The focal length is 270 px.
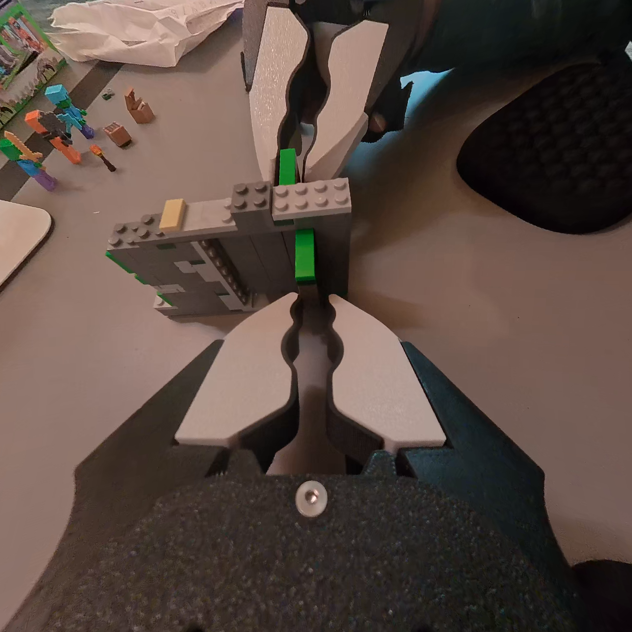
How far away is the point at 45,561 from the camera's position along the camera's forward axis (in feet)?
0.452

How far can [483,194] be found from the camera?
8.20 inches

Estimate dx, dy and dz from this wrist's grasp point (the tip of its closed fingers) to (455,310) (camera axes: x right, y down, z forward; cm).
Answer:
(9.2, 0.5, 3.0)

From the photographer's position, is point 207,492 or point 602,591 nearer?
point 207,492

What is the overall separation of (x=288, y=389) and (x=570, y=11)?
0.380 m

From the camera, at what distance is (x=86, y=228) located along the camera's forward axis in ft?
0.786

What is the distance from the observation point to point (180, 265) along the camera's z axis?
0.133 metres

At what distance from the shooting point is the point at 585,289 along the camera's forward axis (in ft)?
0.558

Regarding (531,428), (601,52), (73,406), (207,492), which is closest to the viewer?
(207,492)

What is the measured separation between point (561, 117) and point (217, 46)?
0.420 metres

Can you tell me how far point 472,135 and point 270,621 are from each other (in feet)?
0.977

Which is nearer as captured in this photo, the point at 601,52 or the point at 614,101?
the point at 614,101

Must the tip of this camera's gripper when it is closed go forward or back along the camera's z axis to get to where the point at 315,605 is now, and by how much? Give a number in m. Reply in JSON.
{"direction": "back", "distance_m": 0.106}

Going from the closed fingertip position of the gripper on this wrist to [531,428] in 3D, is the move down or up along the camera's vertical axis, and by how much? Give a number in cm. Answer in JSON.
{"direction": "down", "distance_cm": 6.9}

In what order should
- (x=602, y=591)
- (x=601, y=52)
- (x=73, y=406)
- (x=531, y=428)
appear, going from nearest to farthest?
(x=602, y=591), (x=531, y=428), (x=73, y=406), (x=601, y=52)

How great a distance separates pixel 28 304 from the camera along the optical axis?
0.688ft

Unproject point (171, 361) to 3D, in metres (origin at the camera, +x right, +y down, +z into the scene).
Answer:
(-0.097, 0.031, 0.178)

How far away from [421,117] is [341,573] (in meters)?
0.332

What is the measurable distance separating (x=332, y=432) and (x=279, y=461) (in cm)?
9.0

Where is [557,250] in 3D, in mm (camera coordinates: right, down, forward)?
(167, -45, 184)

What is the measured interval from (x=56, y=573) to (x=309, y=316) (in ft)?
0.486

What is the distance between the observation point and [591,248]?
0.181 meters

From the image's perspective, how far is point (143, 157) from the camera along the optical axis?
0.904 feet

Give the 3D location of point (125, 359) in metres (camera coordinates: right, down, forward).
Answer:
(-0.131, 0.030, 0.182)

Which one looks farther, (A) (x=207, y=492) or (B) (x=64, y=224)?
(B) (x=64, y=224)

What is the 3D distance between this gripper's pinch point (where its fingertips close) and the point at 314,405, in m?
0.064

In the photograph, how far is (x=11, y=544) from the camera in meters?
0.142
